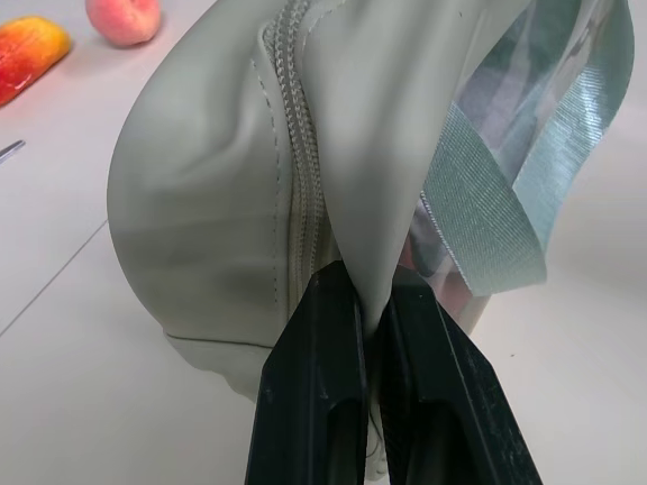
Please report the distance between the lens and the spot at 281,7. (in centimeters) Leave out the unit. 9.1
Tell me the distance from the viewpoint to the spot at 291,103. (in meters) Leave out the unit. 0.086
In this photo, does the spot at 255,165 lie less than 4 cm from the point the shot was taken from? No.
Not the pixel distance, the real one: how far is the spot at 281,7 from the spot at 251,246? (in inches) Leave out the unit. 2.0
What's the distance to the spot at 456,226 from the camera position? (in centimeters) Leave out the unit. 10.3
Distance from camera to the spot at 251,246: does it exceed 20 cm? No.
